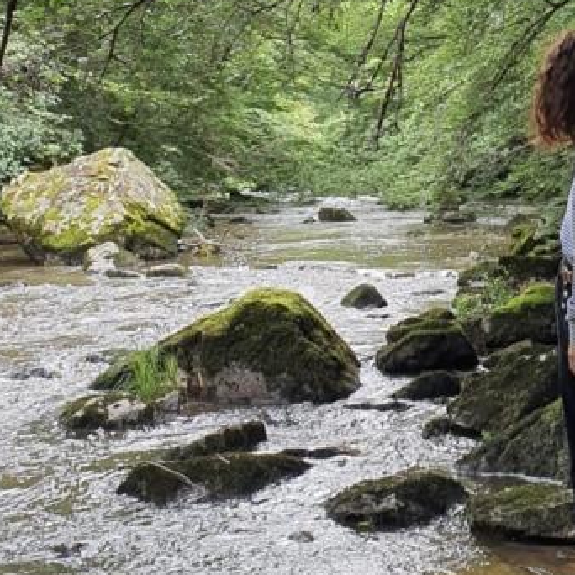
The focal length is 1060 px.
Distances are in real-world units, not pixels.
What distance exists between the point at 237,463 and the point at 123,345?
15.3 ft

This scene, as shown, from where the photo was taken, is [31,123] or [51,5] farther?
[31,123]

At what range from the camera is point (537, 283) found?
493 inches

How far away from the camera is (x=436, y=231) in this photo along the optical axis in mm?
21102

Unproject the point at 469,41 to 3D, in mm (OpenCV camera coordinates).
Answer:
(1417, -1914, 8017)

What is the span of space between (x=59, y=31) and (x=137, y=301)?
9805 millimetres

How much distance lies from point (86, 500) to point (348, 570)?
211cm

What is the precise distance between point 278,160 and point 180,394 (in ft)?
58.6

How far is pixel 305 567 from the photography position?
5699 millimetres

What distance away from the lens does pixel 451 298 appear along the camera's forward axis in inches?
530

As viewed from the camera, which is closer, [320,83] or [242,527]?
[242,527]

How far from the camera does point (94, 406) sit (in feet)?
28.6

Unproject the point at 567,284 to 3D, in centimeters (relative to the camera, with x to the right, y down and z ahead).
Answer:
(84, -1, 313)

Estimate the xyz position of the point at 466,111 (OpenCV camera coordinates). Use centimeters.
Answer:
(141, -139, 819)

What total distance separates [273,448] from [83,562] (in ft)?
7.13

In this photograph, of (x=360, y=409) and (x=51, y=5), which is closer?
(x=51, y=5)

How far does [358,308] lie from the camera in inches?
511

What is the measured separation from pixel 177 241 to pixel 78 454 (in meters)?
11.3

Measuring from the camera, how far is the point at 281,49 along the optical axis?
579 centimetres

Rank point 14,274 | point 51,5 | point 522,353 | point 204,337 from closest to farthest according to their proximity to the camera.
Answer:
point 51,5 < point 522,353 < point 204,337 < point 14,274

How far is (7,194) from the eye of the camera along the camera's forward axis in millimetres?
19419

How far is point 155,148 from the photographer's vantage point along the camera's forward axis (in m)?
25.0

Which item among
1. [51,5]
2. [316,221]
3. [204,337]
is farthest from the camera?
[316,221]
